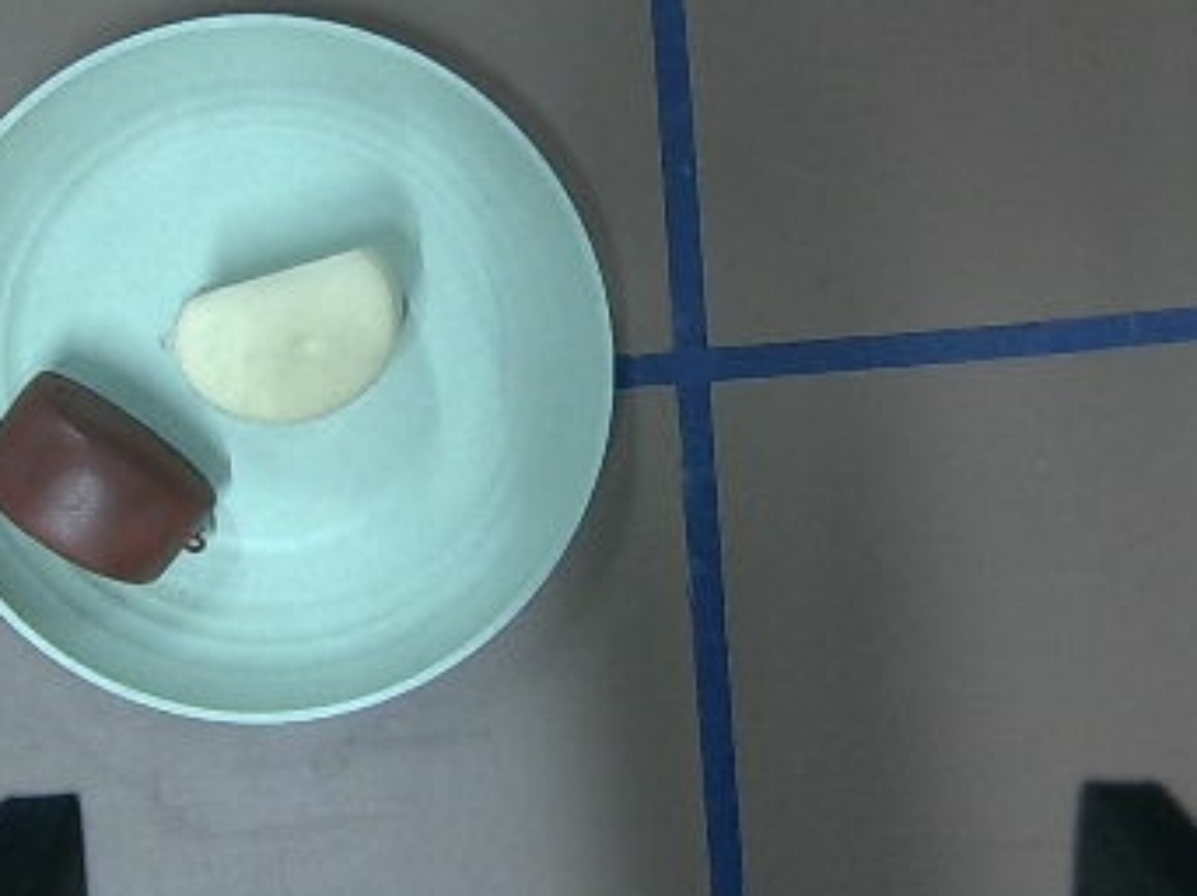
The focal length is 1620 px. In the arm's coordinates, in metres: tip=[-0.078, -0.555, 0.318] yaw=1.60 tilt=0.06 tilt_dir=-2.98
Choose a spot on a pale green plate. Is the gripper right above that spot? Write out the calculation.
Pale green plate: at (211, 152)
Spot straight below the gripper: (495, 393)
Gap right in the image ≈ -0.082 m
Gap up in the image ≈ 0.072 m
Image right, in the arm's axes = (cos(yaw), sin(yaw)) = (cos(1.60), sin(1.60)) = (-0.029, 1.000)
Image up, in the arm's axes = (-sin(yaw), cos(yaw)) = (-1.000, -0.029)
Move = gap right * image right + gap up * image up = -0.082 * (-0.029, 1.000) + 0.072 * (-1.000, -0.029) = (-0.070, -0.084) m
Target = tip + move = (-0.078, -0.555) + (-0.070, -0.084) = (-0.148, -0.639) m
Distance to move = sqrt((-0.070)^2 + (-0.084)^2) = 0.109 m
Lined up (within 0.02 m)? 0.109 >= 0.02, so no
